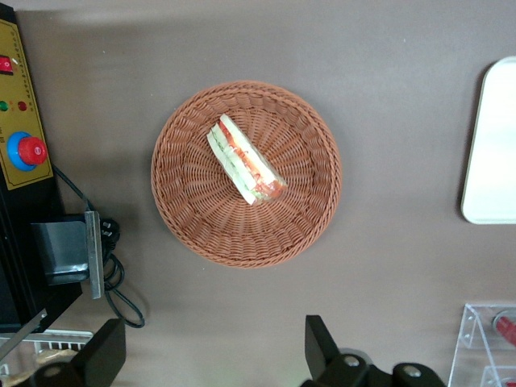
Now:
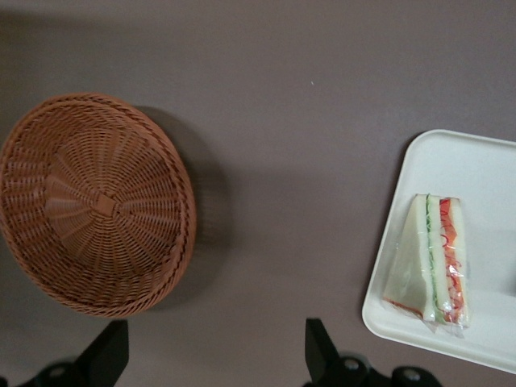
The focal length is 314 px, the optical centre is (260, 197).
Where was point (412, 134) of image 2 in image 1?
[485, 65]
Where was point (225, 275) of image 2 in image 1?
[350, 210]
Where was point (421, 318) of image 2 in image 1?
out of view
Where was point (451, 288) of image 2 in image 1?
out of view
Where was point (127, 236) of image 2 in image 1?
hidden
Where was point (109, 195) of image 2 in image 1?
hidden
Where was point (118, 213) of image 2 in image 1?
hidden
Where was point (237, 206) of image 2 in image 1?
[354, 152]
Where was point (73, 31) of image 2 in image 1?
[186, 31]
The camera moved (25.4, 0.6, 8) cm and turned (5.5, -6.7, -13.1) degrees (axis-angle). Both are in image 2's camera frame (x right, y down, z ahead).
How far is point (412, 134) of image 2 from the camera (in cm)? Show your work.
Match in image 1: (485, 65)
Lens distortion: small
Without the rotation = (485, 65) rotated by (-5.5, 6.7, 13.1) degrees = (561, 149)
Disparity in x = 561 - 412 = 149 px
Pixels from centre = 561 - 260 = 301 px
Depth = (focal length * move right - pixels from centre * move ahead) / disparity = (314 * 25.4 - 301 * 8) / 149 = (7975.6 - 2408) / 149 = 5567.6 / 149 = 37.4 cm
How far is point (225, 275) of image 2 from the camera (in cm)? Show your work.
Match in image 1: (350, 210)
Lens distortion: small
Without the rotation = (350, 210) rotated by (-5.5, 6.7, 13.1) degrees = (383, 267)
Disparity in x = 383 - 225 = 158 px
Pixels from centre = 383 - 260 = 123 px
Depth = (focal length * move right - pixels from centre * move ahead) / disparity = (314 * 25.4 - 123 * 8) / 158 = (7975.6 - 984) / 158 = 6991.6 / 158 = 44.3 cm
